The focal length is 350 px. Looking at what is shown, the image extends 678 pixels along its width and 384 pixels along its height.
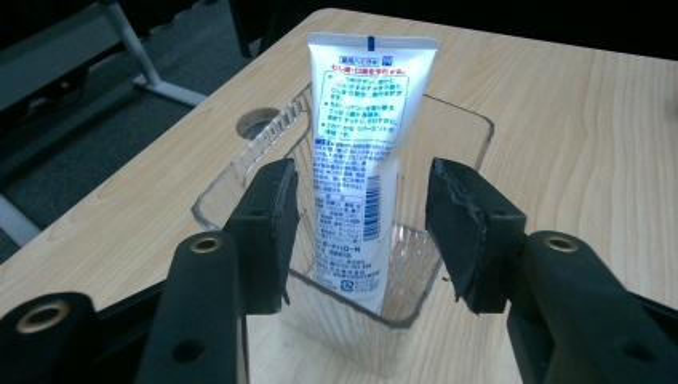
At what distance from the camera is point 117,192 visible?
0.305 m

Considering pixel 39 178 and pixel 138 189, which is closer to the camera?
pixel 138 189

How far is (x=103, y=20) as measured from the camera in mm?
1346

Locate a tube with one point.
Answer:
[360,232]

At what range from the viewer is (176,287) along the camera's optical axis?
6.1cm

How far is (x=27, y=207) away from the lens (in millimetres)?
1211

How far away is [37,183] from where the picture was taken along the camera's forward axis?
128.5 cm

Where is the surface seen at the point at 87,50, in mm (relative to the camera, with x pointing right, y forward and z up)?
(-987, 1347, 556)

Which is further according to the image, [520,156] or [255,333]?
[520,156]

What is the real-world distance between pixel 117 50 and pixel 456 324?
2.148 meters

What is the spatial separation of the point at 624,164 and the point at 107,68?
2165 mm

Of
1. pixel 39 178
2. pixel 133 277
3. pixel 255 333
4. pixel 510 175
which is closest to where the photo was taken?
pixel 255 333

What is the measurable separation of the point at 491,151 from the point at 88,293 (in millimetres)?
327

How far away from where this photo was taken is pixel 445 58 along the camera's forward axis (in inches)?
15.20

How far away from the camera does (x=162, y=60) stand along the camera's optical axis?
177.1 centimetres

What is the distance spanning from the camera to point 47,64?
1270 mm

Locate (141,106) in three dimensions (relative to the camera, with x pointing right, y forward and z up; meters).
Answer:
(-0.879, 1.533, 0.382)

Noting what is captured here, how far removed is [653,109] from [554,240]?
34.0cm
